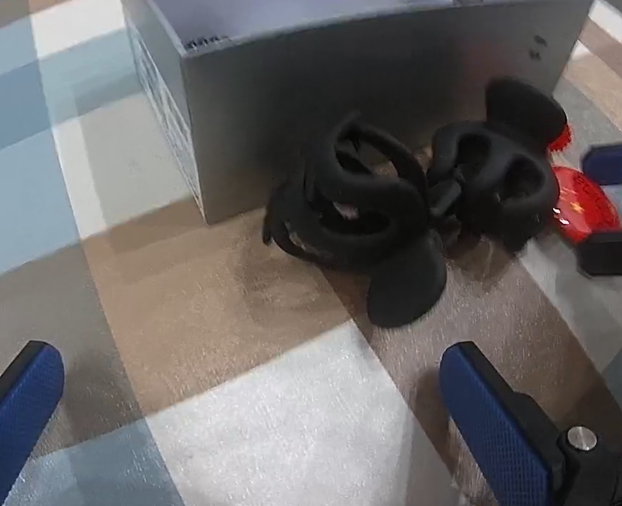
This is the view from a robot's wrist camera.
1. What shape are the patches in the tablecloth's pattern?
They are squares and rectangles, making a checked pattern.
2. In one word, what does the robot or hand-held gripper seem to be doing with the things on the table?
Grasping
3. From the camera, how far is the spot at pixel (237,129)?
It's 109 millimetres away.
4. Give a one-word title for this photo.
Tabletop
